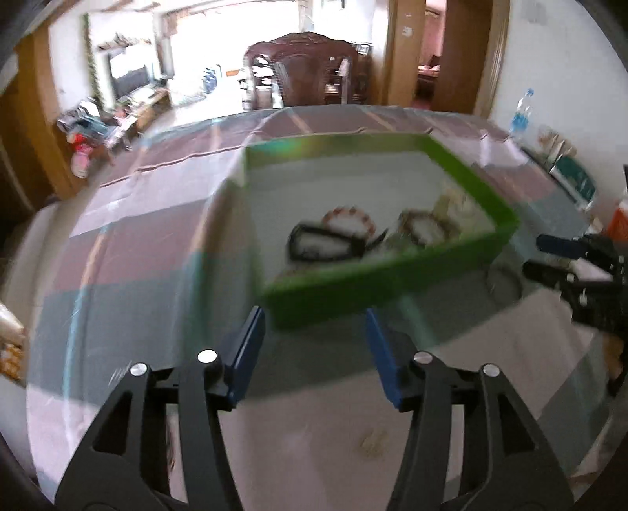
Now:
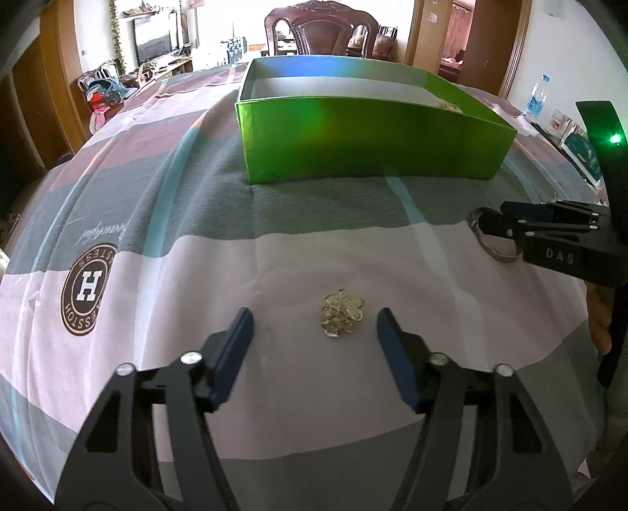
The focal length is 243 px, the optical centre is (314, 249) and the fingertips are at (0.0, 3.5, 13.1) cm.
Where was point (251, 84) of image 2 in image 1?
[248, 178]
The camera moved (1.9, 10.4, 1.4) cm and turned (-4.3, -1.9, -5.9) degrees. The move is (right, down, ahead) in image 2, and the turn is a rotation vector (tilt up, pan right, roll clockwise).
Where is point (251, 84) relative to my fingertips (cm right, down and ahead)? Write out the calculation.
Same point in image 1: (248, 178)
Lens distortion: too large to triangulate
Estimated depth ~ 22.5 cm
Right of the camera ~ -7.3 cm
Down from the camera ~ -19.0 cm
From the fingertips = (right, down, depth) - fingertips = (-7.3, -19.0, 22.5) - (0.0, 3.5, 13.1) = (-7.3, -22.5, 9.4) cm
Would closing now pinch that exact spot? no
